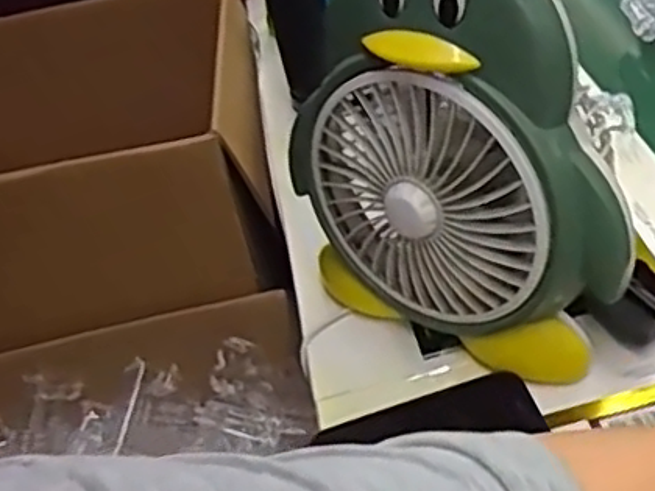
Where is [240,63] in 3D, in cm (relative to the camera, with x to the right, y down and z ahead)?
(-11.1, -23.5, 111.9)

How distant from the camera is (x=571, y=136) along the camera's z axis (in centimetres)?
50.7

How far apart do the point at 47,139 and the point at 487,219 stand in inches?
36.16

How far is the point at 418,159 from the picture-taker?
1.808ft

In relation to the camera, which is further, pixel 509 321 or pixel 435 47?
pixel 509 321

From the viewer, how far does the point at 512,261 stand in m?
0.545

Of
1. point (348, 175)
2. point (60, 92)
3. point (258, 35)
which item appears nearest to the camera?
point (348, 175)

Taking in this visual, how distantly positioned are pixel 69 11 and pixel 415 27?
794 mm

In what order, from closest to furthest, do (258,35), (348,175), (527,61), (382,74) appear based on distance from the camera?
1. (527,61)
2. (382,74)
3. (348,175)
4. (258,35)

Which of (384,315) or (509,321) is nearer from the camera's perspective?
(509,321)

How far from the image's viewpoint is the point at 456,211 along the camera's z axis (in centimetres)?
54.7

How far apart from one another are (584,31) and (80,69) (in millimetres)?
689

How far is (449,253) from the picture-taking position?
569 millimetres

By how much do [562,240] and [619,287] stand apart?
0.054 meters

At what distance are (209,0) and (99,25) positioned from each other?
0.515 ft

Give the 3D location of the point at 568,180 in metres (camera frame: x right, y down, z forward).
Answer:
(0.144, -0.039, 0.513)

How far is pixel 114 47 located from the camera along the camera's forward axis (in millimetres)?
1194

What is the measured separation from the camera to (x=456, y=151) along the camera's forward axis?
52.7 cm

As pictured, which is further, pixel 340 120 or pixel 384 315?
pixel 384 315

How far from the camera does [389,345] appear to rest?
0.656 metres

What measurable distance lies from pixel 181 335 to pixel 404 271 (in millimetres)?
377

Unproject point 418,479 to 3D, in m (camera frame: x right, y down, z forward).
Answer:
(0.031, 0.079, 0.298)

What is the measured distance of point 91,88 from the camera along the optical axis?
1.223 metres
